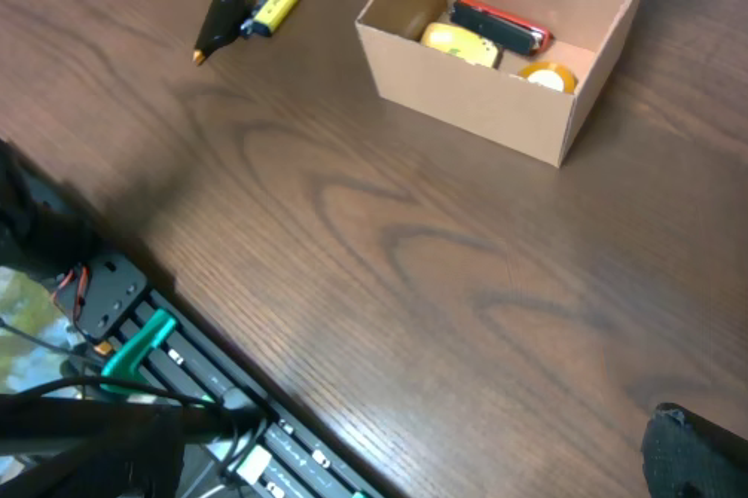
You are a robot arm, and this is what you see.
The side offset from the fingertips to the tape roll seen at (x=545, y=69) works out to 12cm right.
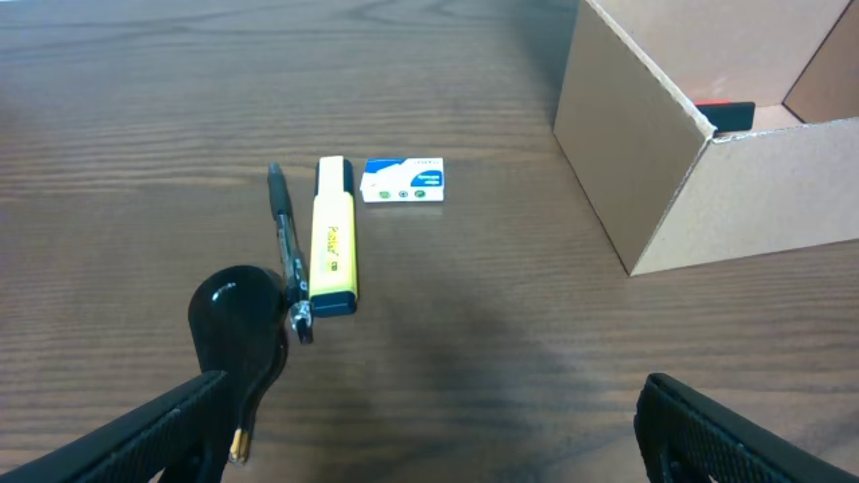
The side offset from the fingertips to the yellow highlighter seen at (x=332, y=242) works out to 6cm left.
